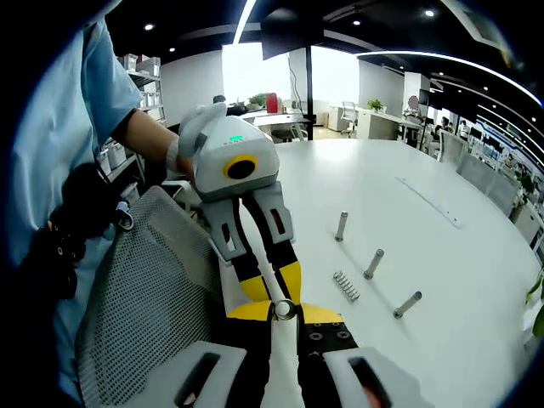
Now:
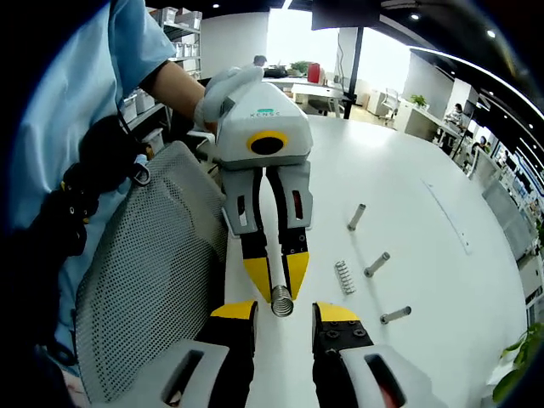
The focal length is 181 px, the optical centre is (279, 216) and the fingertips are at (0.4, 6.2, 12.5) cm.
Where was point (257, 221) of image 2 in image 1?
[245, 243]
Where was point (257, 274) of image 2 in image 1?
[256, 294]
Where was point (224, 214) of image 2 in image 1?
[212, 244]
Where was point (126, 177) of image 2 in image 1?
[109, 223]
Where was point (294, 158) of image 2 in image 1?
[266, 179]
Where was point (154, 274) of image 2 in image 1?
[152, 320]
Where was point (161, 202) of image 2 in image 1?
[148, 248]
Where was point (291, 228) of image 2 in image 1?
[277, 243]
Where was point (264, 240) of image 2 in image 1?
[255, 260]
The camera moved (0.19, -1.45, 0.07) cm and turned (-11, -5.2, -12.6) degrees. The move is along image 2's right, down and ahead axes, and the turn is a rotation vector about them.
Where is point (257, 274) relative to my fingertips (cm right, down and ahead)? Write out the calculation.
Match in image 1: (256, 294)
Lens distortion: too large to triangulate
Estimated depth ≈ 15.2 cm
Right of the camera ≈ -2.0 cm
Down from the camera ≈ 5.1 cm
From the fingertips = (right, down, depth) - fingertips = (-2.0, 5.1, 15.2) - (0.4, 6.2, 12.5) = (-2.4, -1.1, 2.7) cm
Would the fingertips close on that exact spot? no
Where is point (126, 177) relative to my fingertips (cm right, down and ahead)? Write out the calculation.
Match in image 1: (109, 223)
Lens distortion: too large to triangulate
Estimated depth ≈ 15.0 cm
Right of the camera ≈ -17.8 cm
Down from the camera ≈ -4.6 cm
From the fingertips = (right, down, depth) - fingertips = (-17.8, -4.6, 15.0) - (0.4, 6.2, 12.5) = (-18.2, -10.8, 2.5) cm
Would the fingertips close on that exact spot? no
